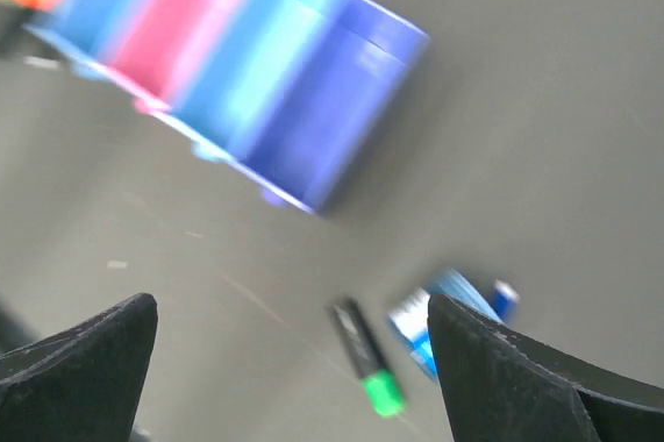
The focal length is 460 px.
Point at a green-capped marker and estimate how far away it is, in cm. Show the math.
Pixel: (380, 386)
Edges: (338, 301), (394, 415)
Size in the image = √((394 - 338)² + (415 - 301)²) = 127 px
Actual size ≈ 11.1 cm
Depth = focal length × actual size / size in the image = 460 × 11.1 / 127 = 40.2 cm
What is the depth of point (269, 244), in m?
0.441
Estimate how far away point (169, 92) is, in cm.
46.0
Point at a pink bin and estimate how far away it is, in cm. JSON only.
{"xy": [179, 26], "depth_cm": 44.6}
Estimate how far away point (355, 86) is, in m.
0.427
